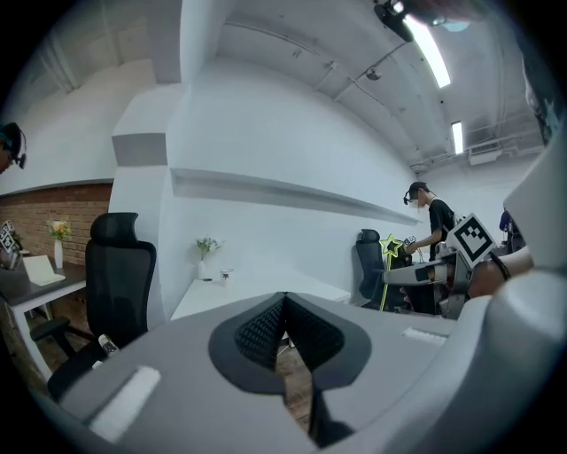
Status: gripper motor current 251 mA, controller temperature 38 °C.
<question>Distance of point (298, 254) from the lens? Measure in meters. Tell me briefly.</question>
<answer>Roughly 1.176 m.</answer>
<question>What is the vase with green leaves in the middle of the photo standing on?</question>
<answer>A white table.</answer>
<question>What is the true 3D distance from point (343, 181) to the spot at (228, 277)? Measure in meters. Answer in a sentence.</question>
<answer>The distance is about 1.339 m.</answer>
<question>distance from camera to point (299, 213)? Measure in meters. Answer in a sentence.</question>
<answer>I'd say 1.224 m.</answer>
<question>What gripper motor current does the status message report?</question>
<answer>The reported gripper motor current is 251 mA.</answer>
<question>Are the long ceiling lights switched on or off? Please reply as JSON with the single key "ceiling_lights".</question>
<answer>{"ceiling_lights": "on"}</answer>
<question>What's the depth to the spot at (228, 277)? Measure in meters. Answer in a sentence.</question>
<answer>Its depth is about 0.700 m.</answer>
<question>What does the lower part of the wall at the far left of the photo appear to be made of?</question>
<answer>It appears to be made of brick.</answer>
